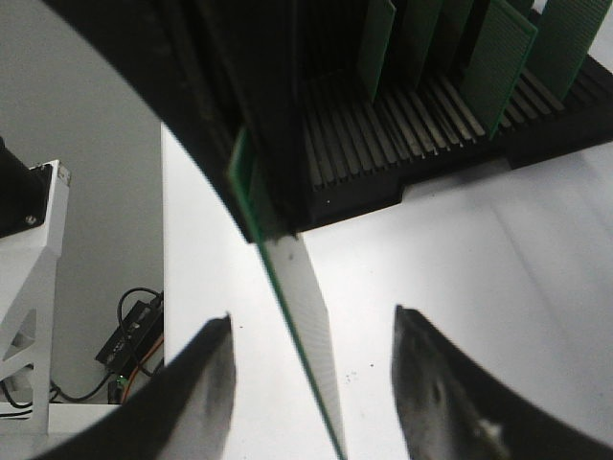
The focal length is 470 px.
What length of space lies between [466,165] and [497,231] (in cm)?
5.5

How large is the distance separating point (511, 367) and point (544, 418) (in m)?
0.19

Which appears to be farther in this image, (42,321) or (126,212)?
(126,212)

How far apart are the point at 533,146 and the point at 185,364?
331 mm

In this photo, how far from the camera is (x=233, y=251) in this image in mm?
373

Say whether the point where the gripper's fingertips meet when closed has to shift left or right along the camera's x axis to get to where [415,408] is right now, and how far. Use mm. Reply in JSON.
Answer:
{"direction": "right", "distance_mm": 17}

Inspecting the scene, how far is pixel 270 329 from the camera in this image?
327 millimetres

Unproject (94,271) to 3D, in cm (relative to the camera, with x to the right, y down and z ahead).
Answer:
(-60.3, 15.2, 137.0)

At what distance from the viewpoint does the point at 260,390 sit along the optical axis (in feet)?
1.00

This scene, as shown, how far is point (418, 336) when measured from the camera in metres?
0.10

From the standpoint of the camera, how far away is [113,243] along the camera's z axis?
1.41 meters

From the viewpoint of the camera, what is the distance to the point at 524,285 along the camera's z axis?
0.30 metres

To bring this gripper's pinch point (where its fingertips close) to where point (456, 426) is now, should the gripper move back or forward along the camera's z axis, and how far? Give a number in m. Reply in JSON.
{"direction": "back", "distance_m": 0.048}

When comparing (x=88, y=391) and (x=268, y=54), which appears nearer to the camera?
(x=268, y=54)

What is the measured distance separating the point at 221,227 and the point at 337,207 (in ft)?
0.33

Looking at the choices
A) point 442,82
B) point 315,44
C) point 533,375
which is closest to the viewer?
point 533,375

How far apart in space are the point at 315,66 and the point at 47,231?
28.7cm

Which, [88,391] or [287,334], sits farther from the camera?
[88,391]

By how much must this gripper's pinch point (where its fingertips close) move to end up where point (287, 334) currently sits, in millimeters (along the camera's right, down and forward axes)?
(-14, 47, 203)

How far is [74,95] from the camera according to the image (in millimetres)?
1904

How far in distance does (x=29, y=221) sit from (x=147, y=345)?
84.2 cm

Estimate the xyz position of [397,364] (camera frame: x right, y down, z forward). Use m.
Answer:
(0.019, 0.030, 0.096)

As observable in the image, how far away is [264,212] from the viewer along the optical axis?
0.10m

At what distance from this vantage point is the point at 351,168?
34.6cm

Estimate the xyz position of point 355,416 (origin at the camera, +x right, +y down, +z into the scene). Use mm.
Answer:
(31, 117, 282)

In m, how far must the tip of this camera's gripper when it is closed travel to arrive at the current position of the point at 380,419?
0.19

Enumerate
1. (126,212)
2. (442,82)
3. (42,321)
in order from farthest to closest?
(126,212), (42,321), (442,82)
